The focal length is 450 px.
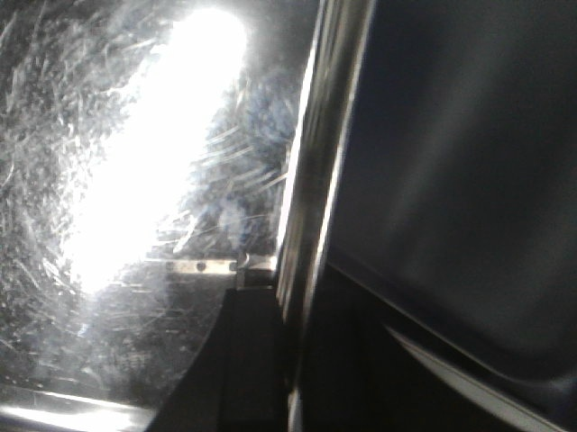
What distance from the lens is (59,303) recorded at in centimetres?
13.5

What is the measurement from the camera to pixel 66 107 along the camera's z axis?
125 millimetres

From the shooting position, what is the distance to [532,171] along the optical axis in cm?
21.5

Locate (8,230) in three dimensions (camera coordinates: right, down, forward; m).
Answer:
(-0.082, 0.009, 0.132)

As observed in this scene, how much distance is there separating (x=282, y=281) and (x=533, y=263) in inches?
6.17

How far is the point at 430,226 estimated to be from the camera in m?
0.218

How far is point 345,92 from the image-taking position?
0.384 ft

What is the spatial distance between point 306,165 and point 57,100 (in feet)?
0.235

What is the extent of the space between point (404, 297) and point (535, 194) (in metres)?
0.081

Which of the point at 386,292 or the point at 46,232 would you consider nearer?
the point at 46,232

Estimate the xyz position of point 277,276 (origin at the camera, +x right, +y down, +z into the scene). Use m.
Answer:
(-0.003, 0.021, 0.124)

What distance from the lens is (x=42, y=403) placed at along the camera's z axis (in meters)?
0.142

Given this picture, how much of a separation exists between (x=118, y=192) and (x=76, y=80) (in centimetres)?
3.2

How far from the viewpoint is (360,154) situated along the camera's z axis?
0.212m

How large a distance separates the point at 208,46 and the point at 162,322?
3.24 inches

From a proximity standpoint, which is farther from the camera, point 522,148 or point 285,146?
point 522,148

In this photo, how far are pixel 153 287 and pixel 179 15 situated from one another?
78 mm

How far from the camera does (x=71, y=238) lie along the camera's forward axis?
0.429ft

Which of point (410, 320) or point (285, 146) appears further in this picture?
point (410, 320)

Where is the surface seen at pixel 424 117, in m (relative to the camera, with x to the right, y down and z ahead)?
(0.067, -0.041, 0.219)

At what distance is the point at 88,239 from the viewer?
13.1 cm
